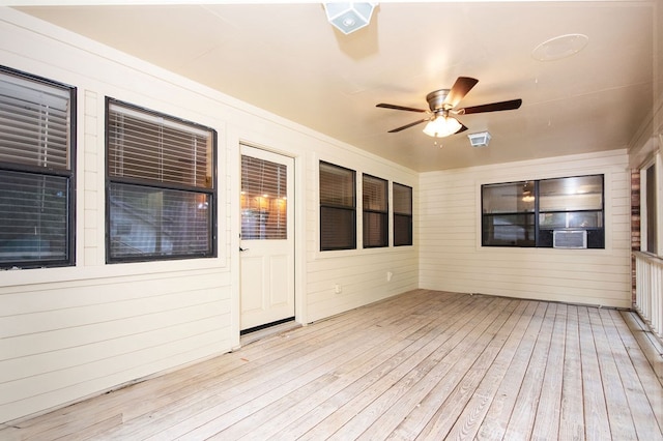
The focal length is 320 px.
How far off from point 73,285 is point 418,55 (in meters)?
3.02

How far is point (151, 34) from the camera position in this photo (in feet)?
7.44

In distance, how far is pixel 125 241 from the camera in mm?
2545

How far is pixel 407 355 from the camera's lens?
3.15m

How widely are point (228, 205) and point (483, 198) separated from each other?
16.6 ft

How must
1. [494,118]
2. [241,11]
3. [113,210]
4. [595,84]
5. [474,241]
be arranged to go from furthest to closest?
[474,241]
[494,118]
[595,84]
[113,210]
[241,11]

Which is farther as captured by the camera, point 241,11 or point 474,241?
point 474,241

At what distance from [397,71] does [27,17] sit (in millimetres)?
2592

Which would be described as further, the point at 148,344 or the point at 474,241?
the point at 474,241

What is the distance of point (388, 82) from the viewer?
2.92 meters

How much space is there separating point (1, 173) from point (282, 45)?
1.99 meters

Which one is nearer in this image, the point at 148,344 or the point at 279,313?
the point at 148,344

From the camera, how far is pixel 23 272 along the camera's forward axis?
2.05 m

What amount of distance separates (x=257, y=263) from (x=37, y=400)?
6.75 feet

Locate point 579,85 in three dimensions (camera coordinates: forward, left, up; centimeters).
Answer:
(296, -227, 124)

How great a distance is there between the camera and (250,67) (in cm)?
271

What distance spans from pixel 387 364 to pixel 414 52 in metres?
2.63

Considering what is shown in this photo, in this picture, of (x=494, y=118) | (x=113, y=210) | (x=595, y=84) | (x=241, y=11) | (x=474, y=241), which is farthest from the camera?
(x=474, y=241)

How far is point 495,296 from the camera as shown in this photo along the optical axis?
6.07m

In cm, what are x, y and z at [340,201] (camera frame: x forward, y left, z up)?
(493, -13, 29)

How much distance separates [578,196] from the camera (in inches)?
215

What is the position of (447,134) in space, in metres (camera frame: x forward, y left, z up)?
(3.32, -1.19, 0.89)

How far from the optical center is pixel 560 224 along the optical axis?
220 inches
